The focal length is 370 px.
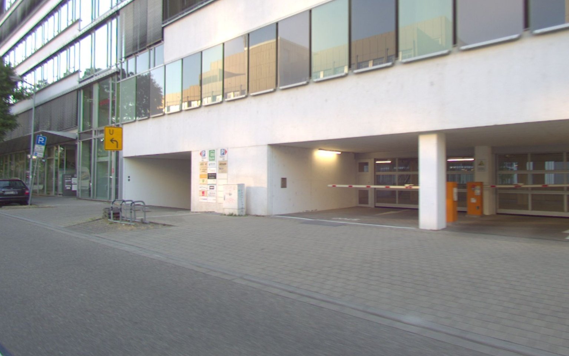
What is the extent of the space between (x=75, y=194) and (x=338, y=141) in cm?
2206

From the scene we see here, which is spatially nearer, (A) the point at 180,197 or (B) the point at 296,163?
(B) the point at 296,163

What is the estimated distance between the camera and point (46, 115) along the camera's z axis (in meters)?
27.2

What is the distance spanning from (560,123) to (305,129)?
623 cm

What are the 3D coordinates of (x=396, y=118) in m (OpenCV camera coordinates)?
(2.80, -1.42, 9.13)

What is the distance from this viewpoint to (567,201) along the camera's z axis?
37.0ft

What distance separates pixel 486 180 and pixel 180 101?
39.8 feet

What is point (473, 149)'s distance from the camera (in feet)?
42.7

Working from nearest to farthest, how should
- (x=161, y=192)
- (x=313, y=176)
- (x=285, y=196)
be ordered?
(x=285, y=196)
(x=313, y=176)
(x=161, y=192)

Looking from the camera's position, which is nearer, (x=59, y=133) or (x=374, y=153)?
(x=374, y=153)

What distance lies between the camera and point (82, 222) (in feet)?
37.5

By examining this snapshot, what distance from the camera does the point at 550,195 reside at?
11631 mm

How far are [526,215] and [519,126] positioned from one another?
5.12 m

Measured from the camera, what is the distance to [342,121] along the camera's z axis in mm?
10224

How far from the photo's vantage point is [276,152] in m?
12.5

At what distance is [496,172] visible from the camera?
1258cm

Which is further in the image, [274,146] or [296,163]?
[296,163]

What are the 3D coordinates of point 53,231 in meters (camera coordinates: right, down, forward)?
(-6.15, 1.38, 9.99)

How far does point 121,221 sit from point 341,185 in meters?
8.47

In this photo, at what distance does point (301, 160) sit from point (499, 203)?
6.96 m

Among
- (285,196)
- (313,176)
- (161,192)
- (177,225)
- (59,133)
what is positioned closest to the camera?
(177,225)

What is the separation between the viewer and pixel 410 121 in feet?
29.3

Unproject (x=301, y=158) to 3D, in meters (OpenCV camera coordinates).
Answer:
(0.61, -0.70, 13.54)
